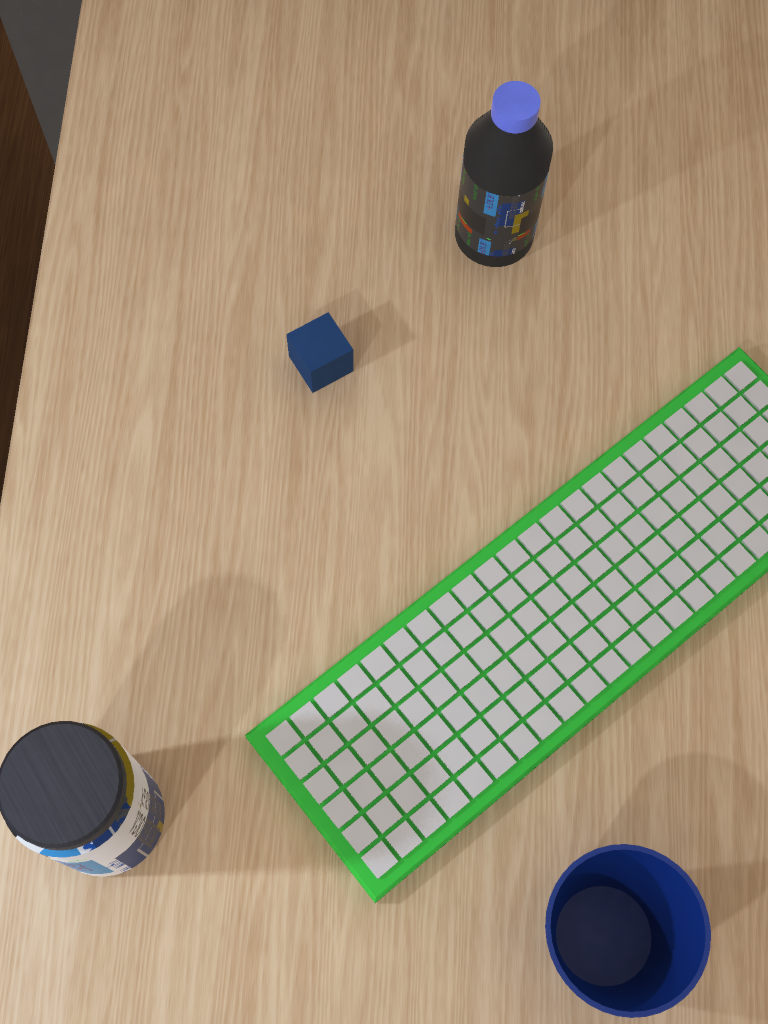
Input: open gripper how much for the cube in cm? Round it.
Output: About 4 cm.
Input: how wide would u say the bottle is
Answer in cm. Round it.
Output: About 6 cm.
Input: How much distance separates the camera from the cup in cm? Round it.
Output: About 80 cm.
